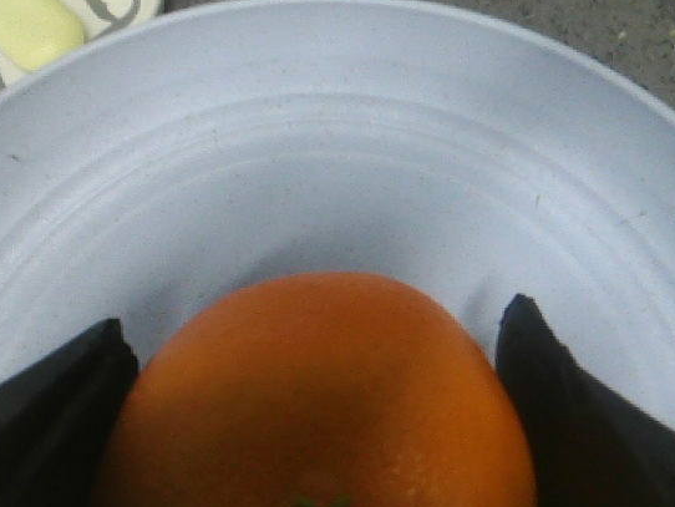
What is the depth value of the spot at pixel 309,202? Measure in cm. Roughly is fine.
16 centimetres
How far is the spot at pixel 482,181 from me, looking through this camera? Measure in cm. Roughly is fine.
16 centimetres
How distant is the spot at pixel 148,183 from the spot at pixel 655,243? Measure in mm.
125 millimetres
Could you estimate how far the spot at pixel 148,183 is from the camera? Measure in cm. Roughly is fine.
16 centimetres
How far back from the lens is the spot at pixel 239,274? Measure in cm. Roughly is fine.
16 centimetres
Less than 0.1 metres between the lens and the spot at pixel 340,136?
No
